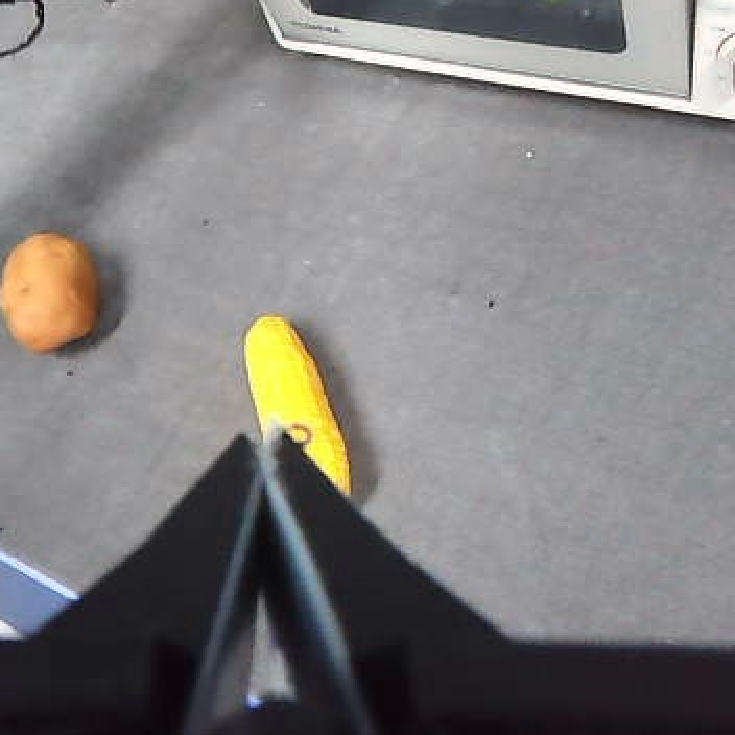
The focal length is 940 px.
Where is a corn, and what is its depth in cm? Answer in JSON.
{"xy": [289, 397], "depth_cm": 52.0}
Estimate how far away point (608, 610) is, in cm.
44.9
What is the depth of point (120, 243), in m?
0.682
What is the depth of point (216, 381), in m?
0.591
